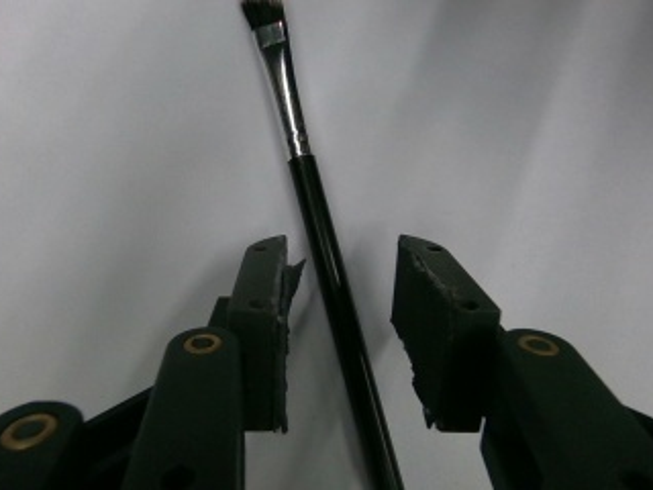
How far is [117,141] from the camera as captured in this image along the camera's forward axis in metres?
0.120

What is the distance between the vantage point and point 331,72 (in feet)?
0.431

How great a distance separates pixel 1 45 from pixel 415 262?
0.130 m

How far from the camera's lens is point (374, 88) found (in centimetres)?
13.2

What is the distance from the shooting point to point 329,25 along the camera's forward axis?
13.4 centimetres

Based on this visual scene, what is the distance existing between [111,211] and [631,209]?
0.490 ft

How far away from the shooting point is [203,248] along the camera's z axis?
0.118 metres

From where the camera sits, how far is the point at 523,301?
0.415ft

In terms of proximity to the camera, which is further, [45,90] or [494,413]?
[45,90]

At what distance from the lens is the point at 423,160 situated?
0.130 metres

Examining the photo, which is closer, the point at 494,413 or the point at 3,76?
the point at 494,413

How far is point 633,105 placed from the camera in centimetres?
14.1

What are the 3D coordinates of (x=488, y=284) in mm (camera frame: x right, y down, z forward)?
(45, 11, 126)

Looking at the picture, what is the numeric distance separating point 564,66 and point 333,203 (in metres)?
0.085

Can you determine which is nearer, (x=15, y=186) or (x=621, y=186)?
(x=15, y=186)

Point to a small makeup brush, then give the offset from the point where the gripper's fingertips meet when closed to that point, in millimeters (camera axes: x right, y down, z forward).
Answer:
(327,254), offset (-4, -5, 6)

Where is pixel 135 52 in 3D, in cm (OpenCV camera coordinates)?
(-5.5, -5.6, 12.5)

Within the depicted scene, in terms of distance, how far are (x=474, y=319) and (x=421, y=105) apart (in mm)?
81
